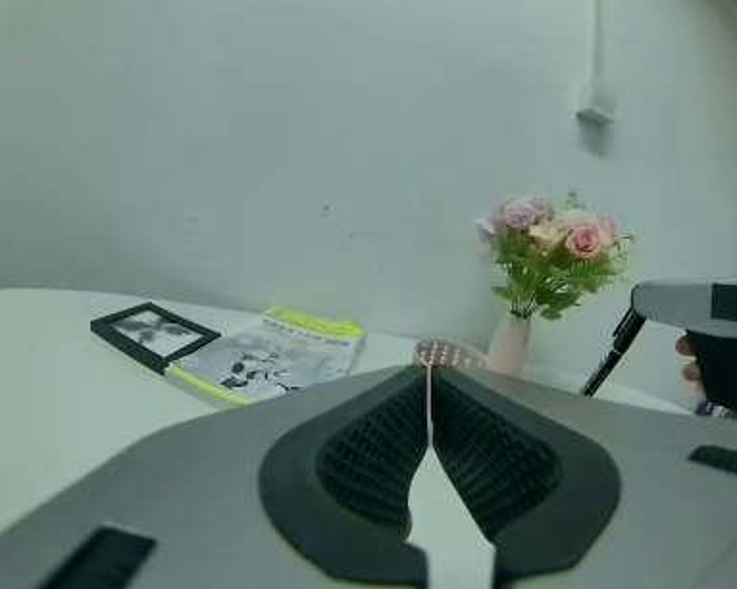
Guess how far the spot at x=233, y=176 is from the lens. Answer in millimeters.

509

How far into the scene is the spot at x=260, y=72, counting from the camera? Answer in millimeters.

449

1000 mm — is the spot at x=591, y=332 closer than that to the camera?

Yes.

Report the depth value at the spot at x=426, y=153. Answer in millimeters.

493

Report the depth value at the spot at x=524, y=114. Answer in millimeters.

464

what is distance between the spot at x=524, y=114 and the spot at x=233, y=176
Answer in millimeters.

598

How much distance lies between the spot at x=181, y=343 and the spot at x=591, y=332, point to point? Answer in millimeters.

834

